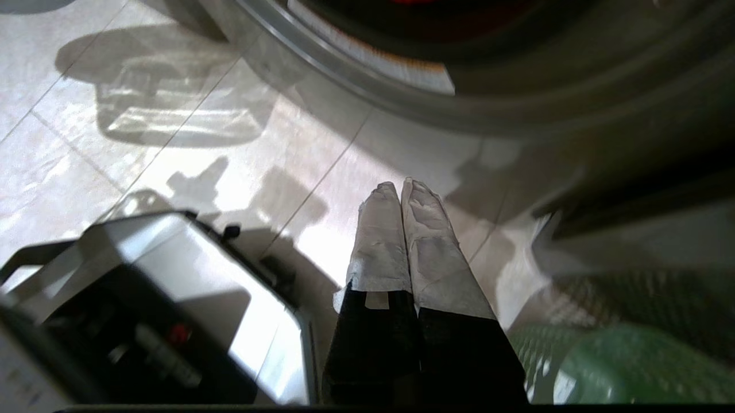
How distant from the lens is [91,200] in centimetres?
79.7

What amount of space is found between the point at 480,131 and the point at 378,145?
11.16 inches

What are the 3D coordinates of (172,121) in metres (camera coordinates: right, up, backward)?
(-0.433, 0.183, -0.816)

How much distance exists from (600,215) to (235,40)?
621 mm

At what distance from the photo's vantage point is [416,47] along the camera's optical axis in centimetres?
38.6

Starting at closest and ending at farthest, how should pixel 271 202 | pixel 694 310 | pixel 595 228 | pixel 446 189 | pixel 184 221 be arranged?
pixel 694 310 < pixel 595 228 < pixel 184 221 < pixel 446 189 < pixel 271 202

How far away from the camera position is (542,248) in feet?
2.070

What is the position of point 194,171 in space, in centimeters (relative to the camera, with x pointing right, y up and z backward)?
(-37.1, 7.0, -78.8)

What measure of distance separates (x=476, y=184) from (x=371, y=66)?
22.1 centimetres

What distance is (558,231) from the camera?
57.8 centimetres

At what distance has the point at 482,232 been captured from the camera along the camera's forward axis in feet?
2.326

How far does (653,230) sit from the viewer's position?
1.155 feet

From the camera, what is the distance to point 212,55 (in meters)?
0.832

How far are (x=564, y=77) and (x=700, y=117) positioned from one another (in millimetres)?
95

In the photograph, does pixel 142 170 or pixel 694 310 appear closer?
pixel 694 310

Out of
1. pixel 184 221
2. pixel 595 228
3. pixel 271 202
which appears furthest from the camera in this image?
pixel 271 202

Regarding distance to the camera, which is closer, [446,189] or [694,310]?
[694,310]

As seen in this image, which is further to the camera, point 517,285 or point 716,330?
point 517,285

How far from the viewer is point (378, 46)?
1.390ft

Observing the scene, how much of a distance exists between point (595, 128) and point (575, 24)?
0.250ft

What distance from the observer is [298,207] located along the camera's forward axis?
0.752 metres

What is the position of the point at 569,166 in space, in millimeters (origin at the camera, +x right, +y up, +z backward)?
(186, 35, -345)

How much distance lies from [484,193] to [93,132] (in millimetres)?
849
